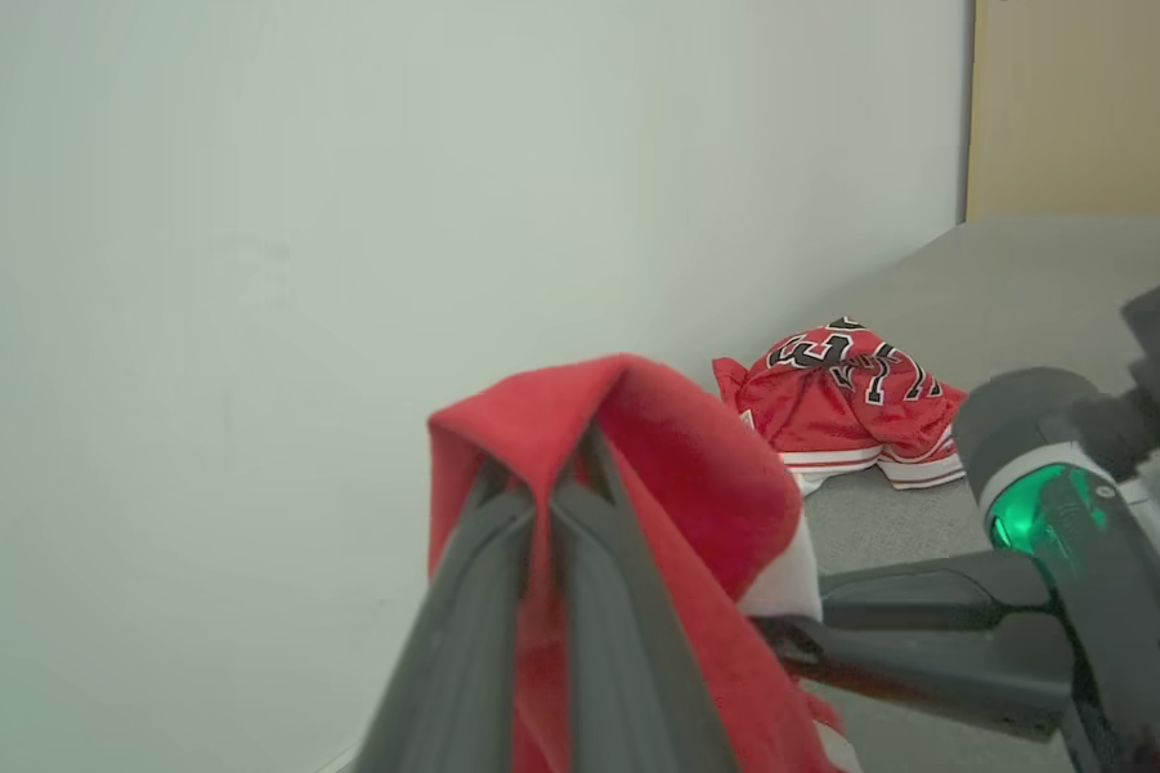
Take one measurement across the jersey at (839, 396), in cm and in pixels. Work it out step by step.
Real size ≈ 12.2 cm
Opposite edges: (837, 320), (842, 473)
Apparent size = sqrt((842 - 837)^2 + (473 - 320)^2) = 153 px
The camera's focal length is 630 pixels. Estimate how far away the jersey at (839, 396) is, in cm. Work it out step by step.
Depth = focal length * real size / apparent size = 630 * 12.2 / 153 = 50.2 cm
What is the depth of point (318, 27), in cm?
51.4
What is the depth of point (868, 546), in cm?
44.4
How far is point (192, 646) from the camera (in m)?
0.54
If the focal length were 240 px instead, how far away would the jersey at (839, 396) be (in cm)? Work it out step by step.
Depth = focal length * real size / apparent size = 240 * 12.2 / 153 = 19.1 cm
